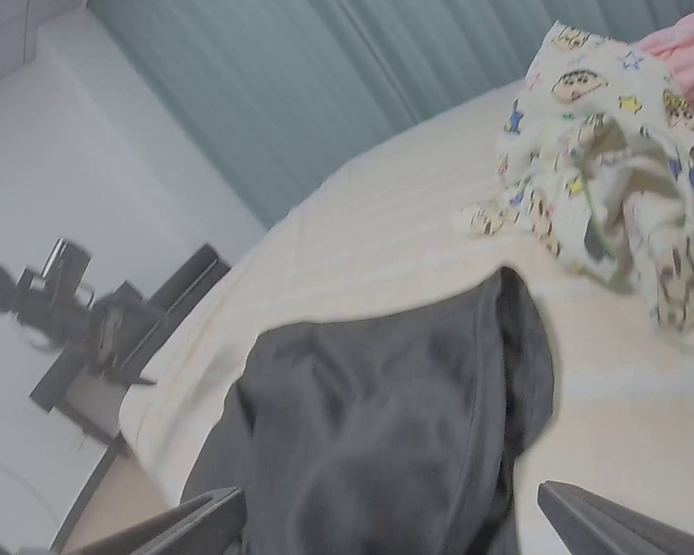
The spot at (405, 469) is how far from the camera? Reply in plain English.
Its depth is about 0.138 meters.
Which is closer to where the photo was taken from, the spot at (339, 87) or the spot at (455, 253)? Reply in plain English.
The spot at (455, 253) sits closer.
how far the spot at (411, 115) from the spot at (254, 549)
Reply in plain English.
I get 1.826 meters.
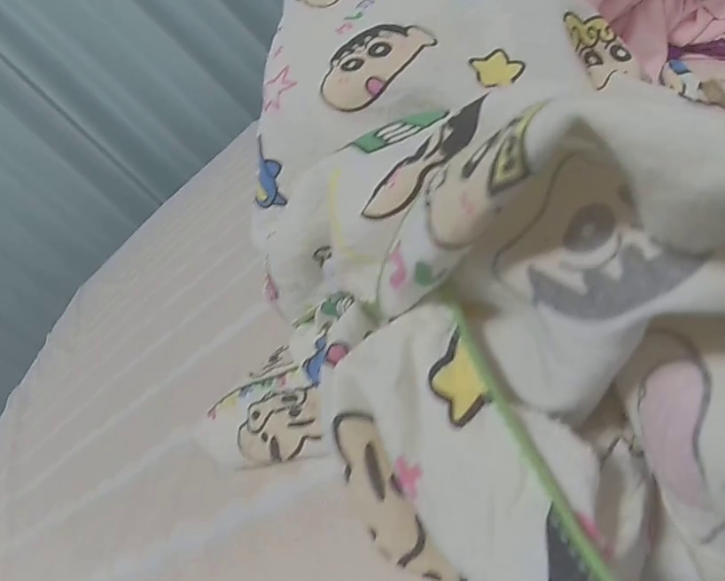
The spot at (163, 94) is how far from the camera? Reply in plain English.
Its depth is about 1.354 meters.
Which is closer to where the photo was taken from, the spot at (137, 58) or the spot at (301, 366)? Reply in plain English.
The spot at (301, 366) sits closer.
how far the spot at (536, 491) from the spot at (163, 94)
Reply in plain English.
I get 1.580 meters.
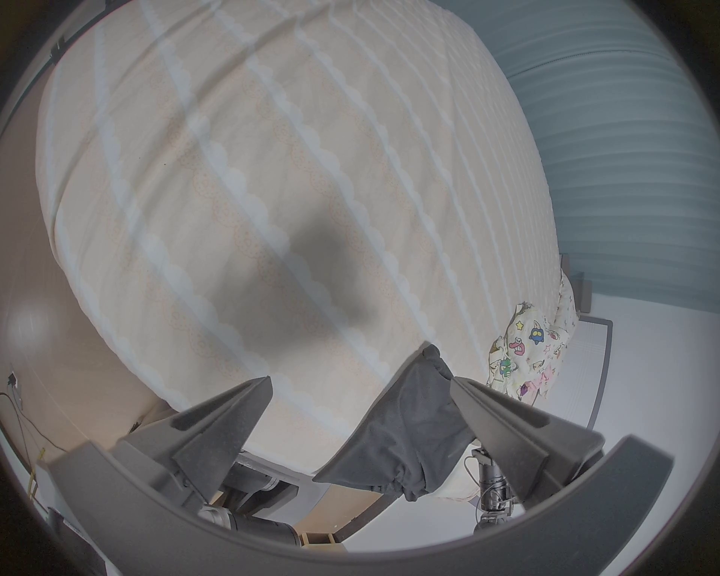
The spot at (301, 248) is how far from the camera? Reply in plain English.
Its depth is about 0.150 meters.
Which is closer to where the photo was taken from, the spot at (235, 315) or the spot at (456, 132)? Reply in plain English.
The spot at (235, 315) sits closer.
how far the spot at (235, 315) from the spot at (457, 160)
Reply in plain English.
I get 0.343 meters.
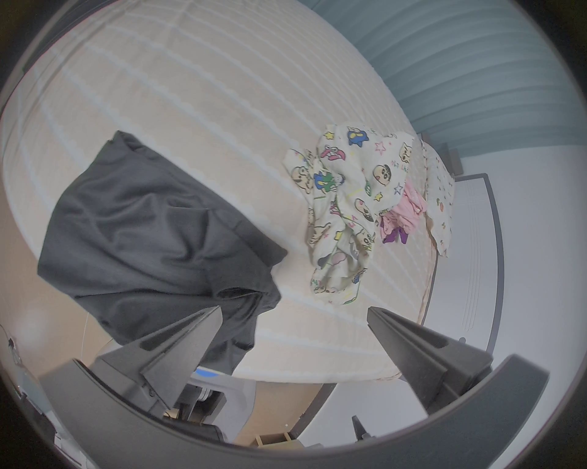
The spot at (340, 248) is how far from the camera? Reply in plain English.
Its depth is about 0.254 meters.
Which is closer to where the photo was taken from, the spot at (398, 360) or the spot at (295, 343)? Reply in plain English.
The spot at (398, 360) sits closer.
how far the spot at (340, 248) from the spot at (220, 182)
Reply in plain English.
I get 0.207 meters.
